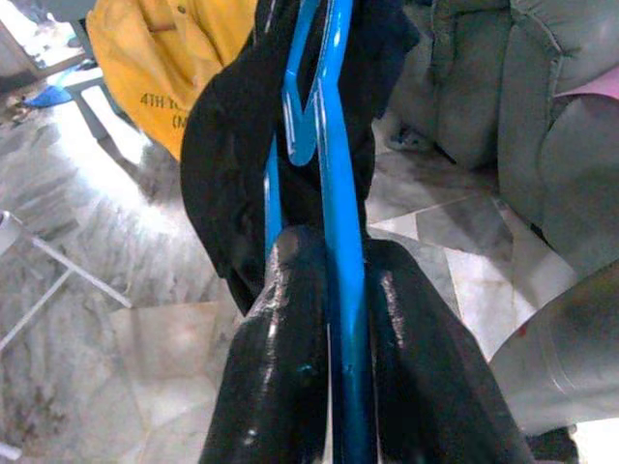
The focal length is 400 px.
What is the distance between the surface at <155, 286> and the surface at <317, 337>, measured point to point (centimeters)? Straight line: 120.9 centimetres.
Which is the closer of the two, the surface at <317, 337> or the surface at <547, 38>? The closer one is the surface at <317, 337>.
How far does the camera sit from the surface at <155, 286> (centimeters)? It's roughly 116.6 centimetres from the lens.
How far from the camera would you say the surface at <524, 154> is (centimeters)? Estimated at 85.1 centimetres.
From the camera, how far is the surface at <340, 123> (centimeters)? About 11.3 centimetres from the camera.
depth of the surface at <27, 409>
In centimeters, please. I'd say 95.9 centimetres.
